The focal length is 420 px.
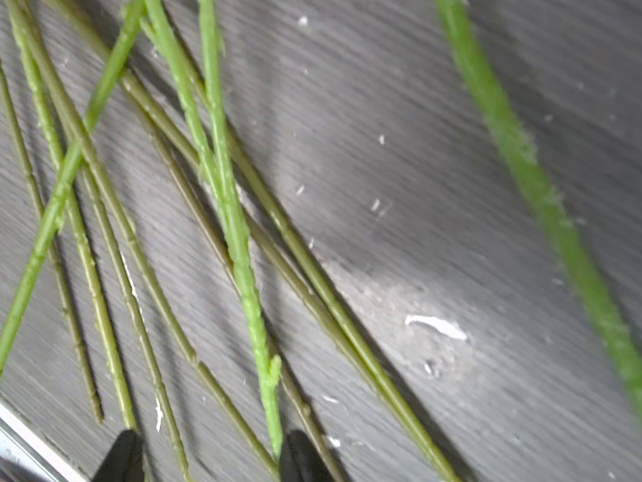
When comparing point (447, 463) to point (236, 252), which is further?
point (447, 463)

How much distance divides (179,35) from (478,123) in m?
0.083

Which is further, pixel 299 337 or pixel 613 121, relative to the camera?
pixel 299 337

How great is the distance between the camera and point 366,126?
0.387ft

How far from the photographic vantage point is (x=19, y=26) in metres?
0.113

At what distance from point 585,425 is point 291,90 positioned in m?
0.116

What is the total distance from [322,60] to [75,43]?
0.269ft

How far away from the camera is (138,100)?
0.121 metres

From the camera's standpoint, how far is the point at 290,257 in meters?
0.135

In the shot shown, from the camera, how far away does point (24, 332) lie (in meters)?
0.177

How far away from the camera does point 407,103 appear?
0.375 feet

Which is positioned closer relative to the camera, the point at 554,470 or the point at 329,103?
the point at 329,103

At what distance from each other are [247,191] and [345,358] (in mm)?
60

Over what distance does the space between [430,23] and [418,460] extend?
0.124m

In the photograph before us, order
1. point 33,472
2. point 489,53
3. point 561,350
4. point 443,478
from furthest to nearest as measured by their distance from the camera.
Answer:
point 33,472 > point 443,478 > point 561,350 > point 489,53

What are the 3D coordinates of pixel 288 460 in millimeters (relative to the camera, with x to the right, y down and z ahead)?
(-8, 42, 91)

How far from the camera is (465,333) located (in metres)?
0.135

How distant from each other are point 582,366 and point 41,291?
0.622ft

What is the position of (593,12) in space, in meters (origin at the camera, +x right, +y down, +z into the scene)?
(0.055, -0.045, 0.103)

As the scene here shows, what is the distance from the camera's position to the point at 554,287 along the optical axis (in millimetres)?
126

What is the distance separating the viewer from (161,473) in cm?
18.9

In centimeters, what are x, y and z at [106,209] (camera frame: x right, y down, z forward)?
(-7.9, -1.1, 14.2)

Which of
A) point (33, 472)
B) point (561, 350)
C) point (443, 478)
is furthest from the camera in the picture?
point (33, 472)
